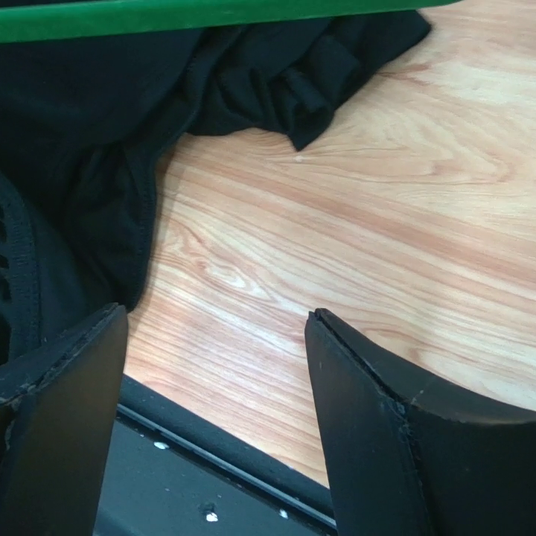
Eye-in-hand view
What left-right shift would put the TCP in line with the green bar at (111, 23)? Answer in a sentence.
Answer:
The left/right displacement of the green bar at (111, 23) relative to the tool tip is 0.034 m to the left.
Tell me how much farther the gripper must advance to line up with the green bar at (111, 23). Answer in a sentence.
Answer:
Along the gripper's pointing direction, the green bar at (111, 23) lies ahead of the fingertips by 0.082 m.
